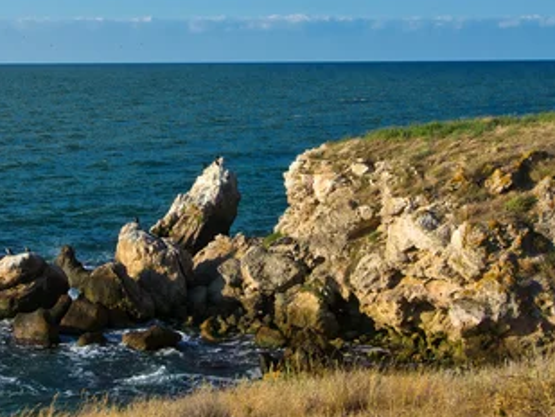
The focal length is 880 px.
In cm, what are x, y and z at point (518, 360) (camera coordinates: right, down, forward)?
(555, 351, 2098)

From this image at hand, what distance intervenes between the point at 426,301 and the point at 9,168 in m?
34.1

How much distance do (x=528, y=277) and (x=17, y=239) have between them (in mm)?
21453

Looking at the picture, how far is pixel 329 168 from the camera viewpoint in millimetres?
29650

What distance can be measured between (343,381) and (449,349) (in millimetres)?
9912

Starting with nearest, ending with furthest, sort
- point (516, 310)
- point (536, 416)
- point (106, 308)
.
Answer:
point (536, 416) → point (516, 310) → point (106, 308)

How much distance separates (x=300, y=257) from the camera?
26.6 meters

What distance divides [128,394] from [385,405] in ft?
33.2

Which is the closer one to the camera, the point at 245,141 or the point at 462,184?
the point at 462,184

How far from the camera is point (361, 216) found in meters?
26.7

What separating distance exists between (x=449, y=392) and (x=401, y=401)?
685 mm

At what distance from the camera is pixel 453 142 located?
96.9 ft

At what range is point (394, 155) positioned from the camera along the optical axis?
29.3 meters

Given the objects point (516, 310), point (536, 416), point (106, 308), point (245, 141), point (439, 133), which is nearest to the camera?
point (536, 416)

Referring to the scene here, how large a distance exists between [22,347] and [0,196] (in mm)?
20141

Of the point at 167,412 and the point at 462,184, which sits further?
the point at 462,184

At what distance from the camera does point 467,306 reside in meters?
22.1

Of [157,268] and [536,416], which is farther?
[157,268]

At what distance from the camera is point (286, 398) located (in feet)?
41.3

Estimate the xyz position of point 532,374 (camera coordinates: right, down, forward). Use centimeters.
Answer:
(355, 232, 1267)

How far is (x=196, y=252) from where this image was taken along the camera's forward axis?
104 feet

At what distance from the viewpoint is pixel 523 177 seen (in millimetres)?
25269

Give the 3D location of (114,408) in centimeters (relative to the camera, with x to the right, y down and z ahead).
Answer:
(-227, 278, 1220)
